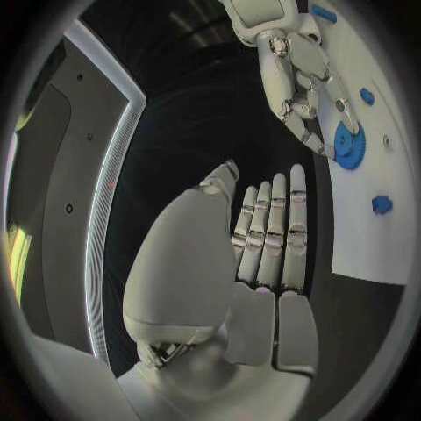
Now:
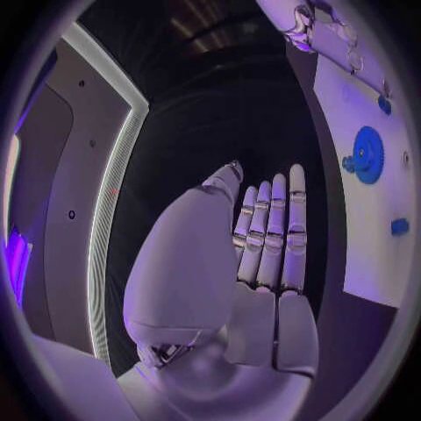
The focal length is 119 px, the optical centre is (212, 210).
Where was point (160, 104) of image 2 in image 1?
[157, 98]
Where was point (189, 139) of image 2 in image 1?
[186, 133]
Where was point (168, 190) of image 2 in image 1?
[166, 183]
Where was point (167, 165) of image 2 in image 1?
[165, 158]
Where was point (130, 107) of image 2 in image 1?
[127, 100]
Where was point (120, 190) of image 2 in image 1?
[118, 184]
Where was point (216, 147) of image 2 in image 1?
[213, 142]
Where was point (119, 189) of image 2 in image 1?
[117, 183]
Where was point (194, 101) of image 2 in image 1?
[192, 95]
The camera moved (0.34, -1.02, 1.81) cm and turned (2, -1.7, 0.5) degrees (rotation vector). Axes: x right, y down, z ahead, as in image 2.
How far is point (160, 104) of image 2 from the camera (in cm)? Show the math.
In image 1: (157, 98)
Lens distortion: too large to triangulate
Estimated depth ≈ 113.2 cm
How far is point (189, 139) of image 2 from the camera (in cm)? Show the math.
In image 1: (186, 133)
Lens distortion: too large to triangulate
Estimated depth ≈ 74.5 cm
